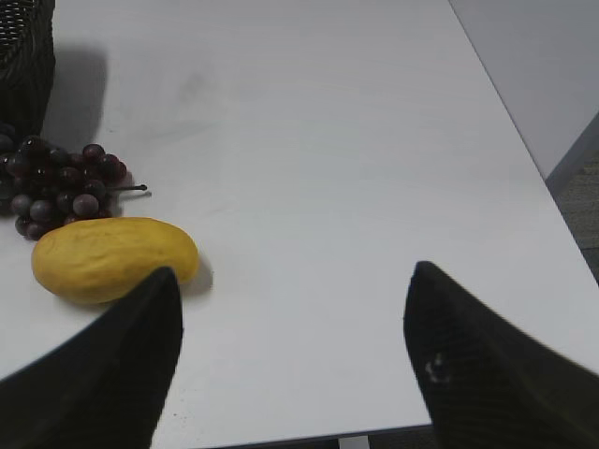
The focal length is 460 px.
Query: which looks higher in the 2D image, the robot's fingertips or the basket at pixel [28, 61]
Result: In the 2D image, the basket at pixel [28, 61] appears higher than the robot's fingertips.
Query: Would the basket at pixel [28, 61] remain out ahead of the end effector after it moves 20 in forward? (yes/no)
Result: no
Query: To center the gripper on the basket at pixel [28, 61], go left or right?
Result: With the gripper as reference, the basket at pixel [28, 61] sits to the left.
